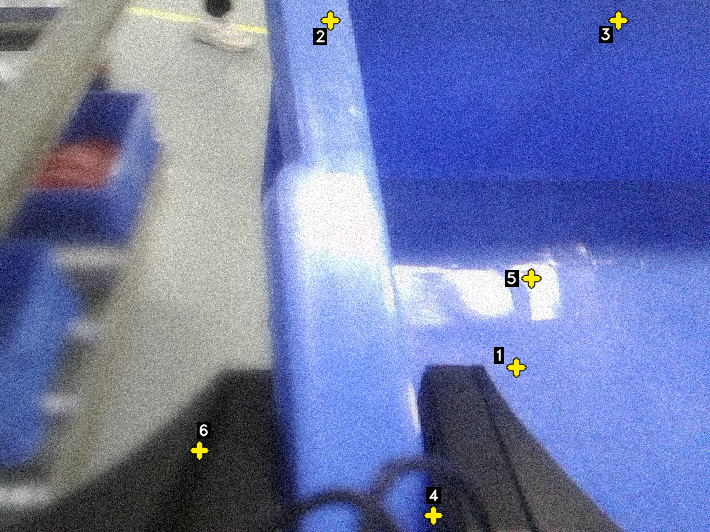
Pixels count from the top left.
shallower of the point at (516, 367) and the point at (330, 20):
The point at (330, 20).
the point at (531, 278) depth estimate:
31.4 centimeters.
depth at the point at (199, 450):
8.1 centimeters.
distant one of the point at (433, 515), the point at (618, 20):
The point at (618, 20).
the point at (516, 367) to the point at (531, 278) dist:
5.7 centimeters.
